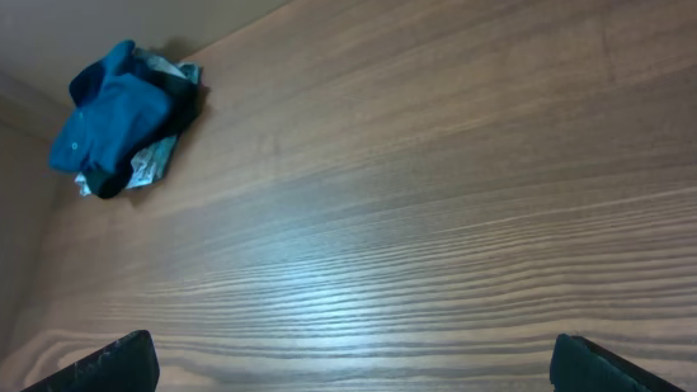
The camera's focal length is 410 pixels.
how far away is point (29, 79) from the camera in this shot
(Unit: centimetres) 96.1
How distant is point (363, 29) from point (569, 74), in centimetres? 31.8
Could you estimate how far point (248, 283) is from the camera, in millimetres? 556
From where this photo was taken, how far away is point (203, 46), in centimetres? 87.0
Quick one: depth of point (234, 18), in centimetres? 80.5
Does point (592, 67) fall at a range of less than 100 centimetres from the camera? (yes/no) yes
